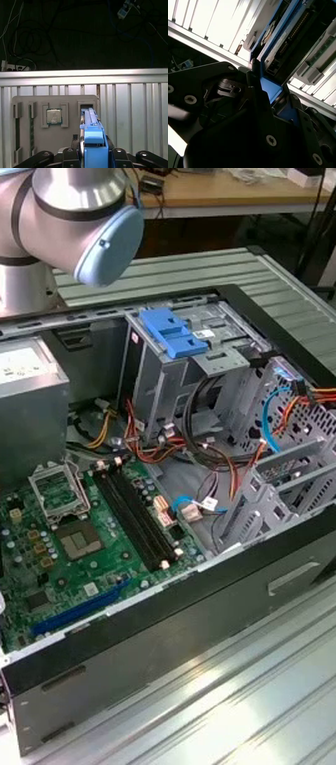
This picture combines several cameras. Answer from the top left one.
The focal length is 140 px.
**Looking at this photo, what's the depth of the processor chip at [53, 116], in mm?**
Looks like 326 millimetres.

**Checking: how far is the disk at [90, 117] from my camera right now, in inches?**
Maybe 7 inches.

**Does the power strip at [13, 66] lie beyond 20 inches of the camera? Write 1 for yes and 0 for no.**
1

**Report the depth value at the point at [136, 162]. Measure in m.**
Maybe 0.10 metres.

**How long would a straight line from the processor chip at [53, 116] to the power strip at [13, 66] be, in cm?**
About 100 centimetres, straight-line.

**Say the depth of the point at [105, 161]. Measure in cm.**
That's 12 centimetres.

